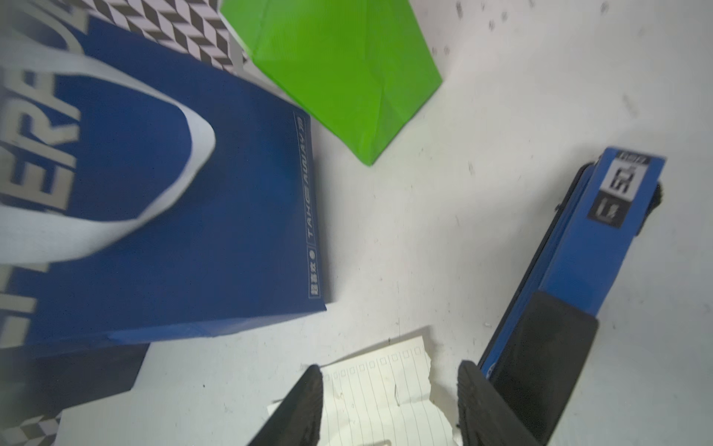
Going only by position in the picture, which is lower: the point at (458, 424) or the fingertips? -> The point at (458, 424)
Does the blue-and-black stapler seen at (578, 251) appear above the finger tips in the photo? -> Yes
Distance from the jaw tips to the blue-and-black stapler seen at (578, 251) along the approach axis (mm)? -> 41 mm
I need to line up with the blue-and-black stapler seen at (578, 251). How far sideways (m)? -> Right: 0.095 m
